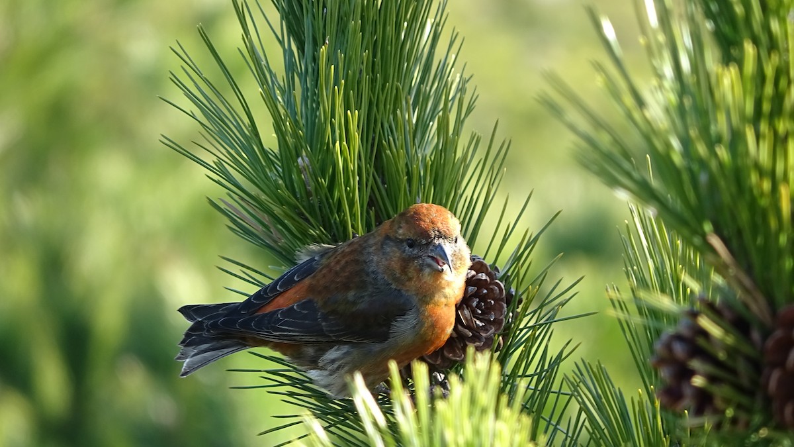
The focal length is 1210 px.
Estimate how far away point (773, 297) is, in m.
0.324
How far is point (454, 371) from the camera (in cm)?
46.6
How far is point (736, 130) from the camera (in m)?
0.319
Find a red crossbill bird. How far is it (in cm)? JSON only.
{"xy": [348, 304], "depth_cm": 55.3}
